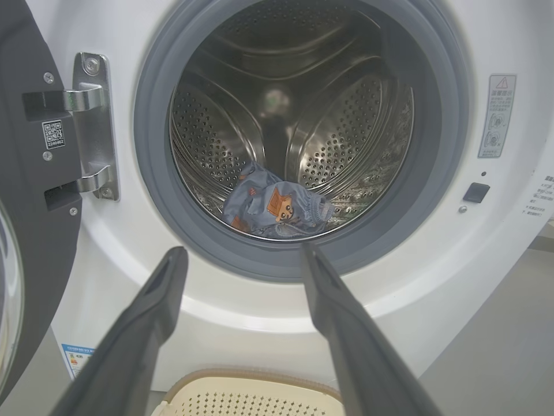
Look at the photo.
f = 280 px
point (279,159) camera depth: 67 centimeters
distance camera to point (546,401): 64 centimeters
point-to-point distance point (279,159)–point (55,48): 50 centimeters
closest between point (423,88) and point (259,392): point (423,88)
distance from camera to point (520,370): 71 centimeters
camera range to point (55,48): 21 centimeters
